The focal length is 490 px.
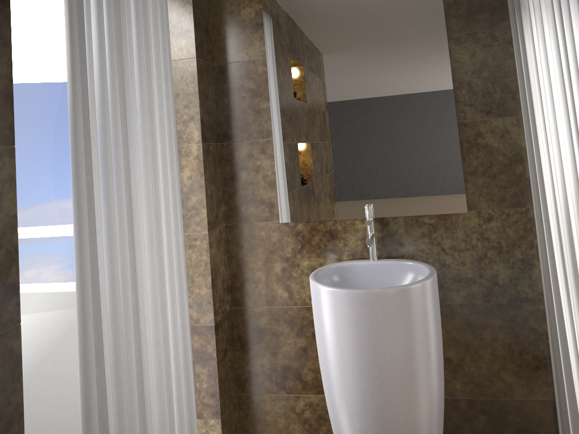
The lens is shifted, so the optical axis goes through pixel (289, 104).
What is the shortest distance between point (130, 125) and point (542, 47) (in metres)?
1.54

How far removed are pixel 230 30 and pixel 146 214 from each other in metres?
1.03

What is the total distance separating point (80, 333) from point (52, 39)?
135 cm

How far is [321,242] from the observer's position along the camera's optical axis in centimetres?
206

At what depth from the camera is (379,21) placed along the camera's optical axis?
207 cm

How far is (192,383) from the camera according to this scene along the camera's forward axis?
155 cm

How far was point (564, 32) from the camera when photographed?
1.88m

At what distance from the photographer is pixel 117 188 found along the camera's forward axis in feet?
4.21

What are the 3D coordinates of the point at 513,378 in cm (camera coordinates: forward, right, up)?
(187, 86, -105)

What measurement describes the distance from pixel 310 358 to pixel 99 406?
112 cm

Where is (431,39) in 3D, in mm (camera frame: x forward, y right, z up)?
(2012, 586, 269)

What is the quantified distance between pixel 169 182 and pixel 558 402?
1618 millimetres

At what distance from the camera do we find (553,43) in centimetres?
188

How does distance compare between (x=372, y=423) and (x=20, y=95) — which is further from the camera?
(x=20, y=95)

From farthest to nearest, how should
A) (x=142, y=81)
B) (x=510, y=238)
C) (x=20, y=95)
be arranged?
(x=20, y=95), (x=510, y=238), (x=142, y=81)

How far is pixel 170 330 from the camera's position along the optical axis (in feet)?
4.95

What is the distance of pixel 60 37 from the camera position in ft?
6.76

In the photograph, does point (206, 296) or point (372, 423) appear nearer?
point (372, 423)

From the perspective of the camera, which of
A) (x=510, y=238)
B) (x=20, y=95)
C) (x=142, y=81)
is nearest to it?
(x=142, y=81)

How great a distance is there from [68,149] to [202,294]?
0.81m

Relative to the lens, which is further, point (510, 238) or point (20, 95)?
point (20, 95)

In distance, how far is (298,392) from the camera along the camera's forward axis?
203cm

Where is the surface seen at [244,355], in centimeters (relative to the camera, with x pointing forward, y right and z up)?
(209, -19, -108)
